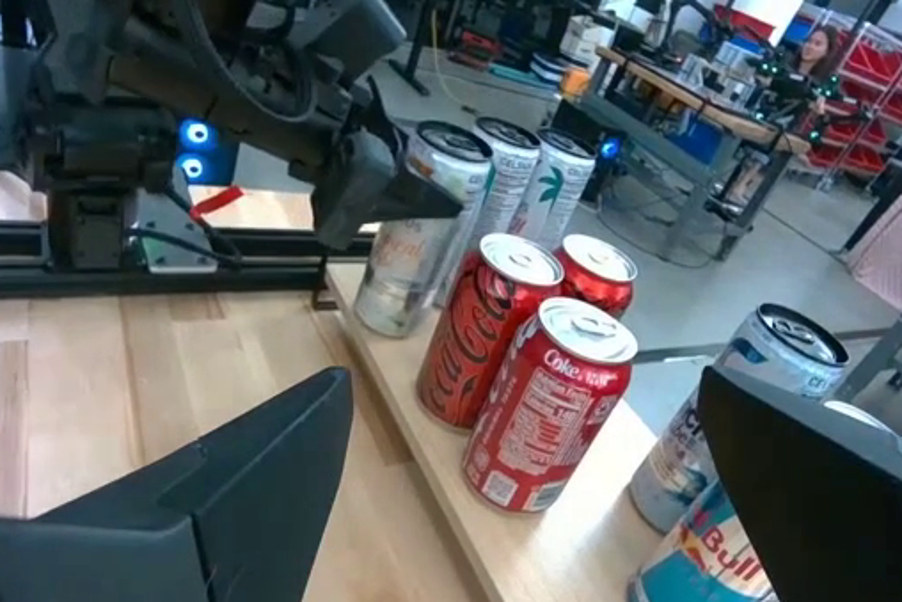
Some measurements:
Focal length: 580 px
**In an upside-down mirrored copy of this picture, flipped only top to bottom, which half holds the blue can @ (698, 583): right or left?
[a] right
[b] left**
a

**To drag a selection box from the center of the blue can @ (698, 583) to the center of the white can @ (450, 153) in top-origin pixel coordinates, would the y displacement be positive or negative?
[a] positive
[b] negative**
b

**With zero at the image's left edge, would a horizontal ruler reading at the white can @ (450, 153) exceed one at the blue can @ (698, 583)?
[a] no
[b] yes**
a

